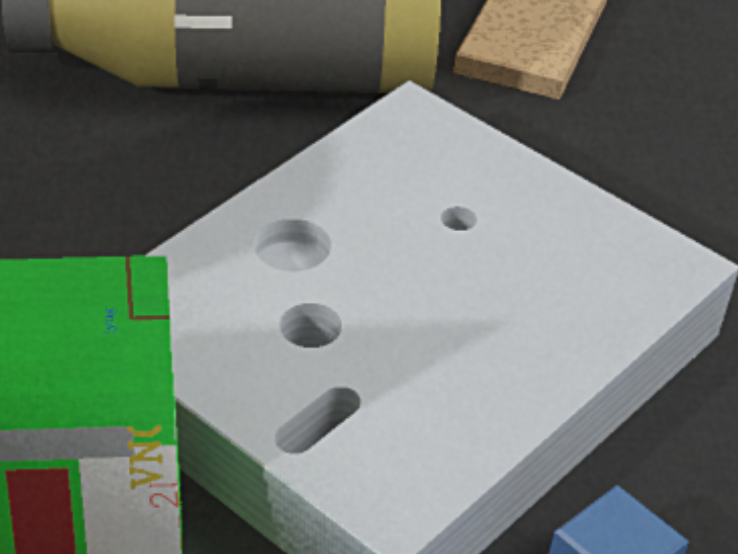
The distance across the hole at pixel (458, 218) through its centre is 0.9 centimeters.
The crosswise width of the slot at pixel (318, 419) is 0.9 centimeters.
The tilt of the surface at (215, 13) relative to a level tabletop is 62°.
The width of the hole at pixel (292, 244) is 1.9 centimeters.
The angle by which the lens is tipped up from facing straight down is 46°.
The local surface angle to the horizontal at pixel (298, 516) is 90°.
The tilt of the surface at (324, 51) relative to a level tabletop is 87°.
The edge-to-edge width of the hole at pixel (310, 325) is 1.5 centimeters.
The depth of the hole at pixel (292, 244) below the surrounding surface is 0.8 centimeters.
